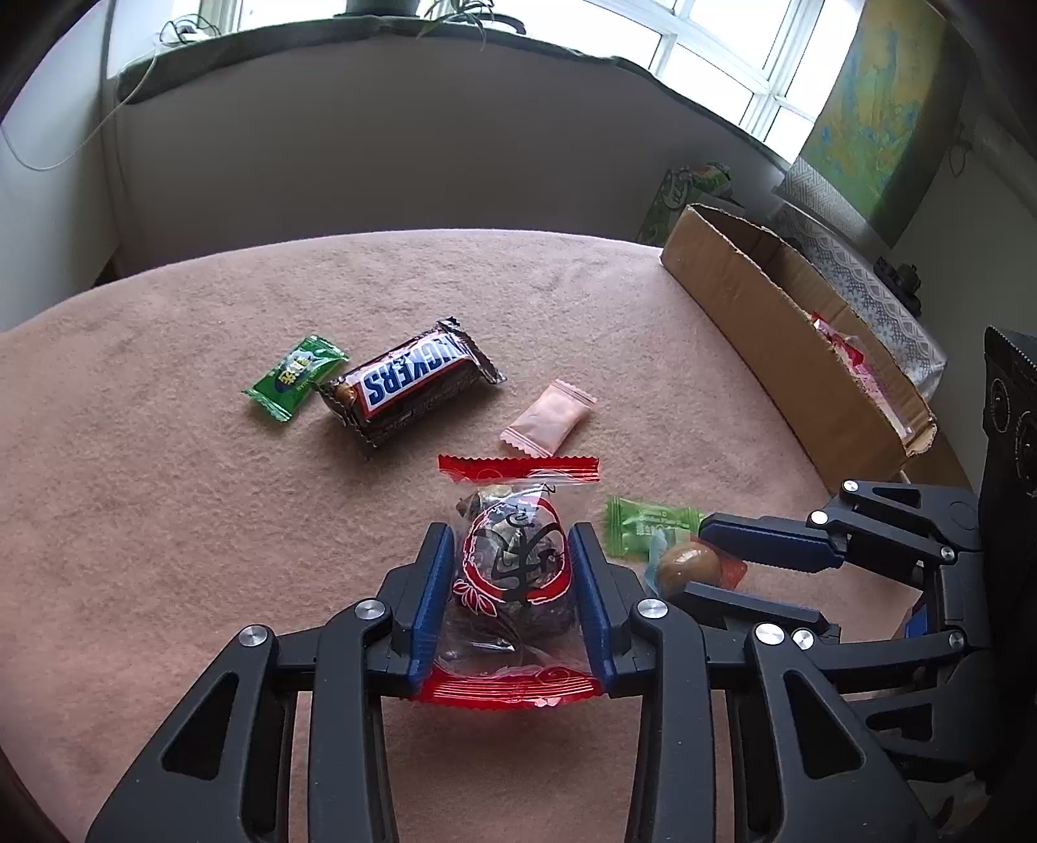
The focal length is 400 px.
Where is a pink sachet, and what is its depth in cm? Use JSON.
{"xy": [542, 428], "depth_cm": 16.4}
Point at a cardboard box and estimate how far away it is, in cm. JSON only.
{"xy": [754, 285], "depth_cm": 22.0}
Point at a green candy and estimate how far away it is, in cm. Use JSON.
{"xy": [282, 388], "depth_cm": 14.5}
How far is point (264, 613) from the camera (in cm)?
9.9
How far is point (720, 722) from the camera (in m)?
0.105
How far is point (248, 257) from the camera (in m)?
0.195
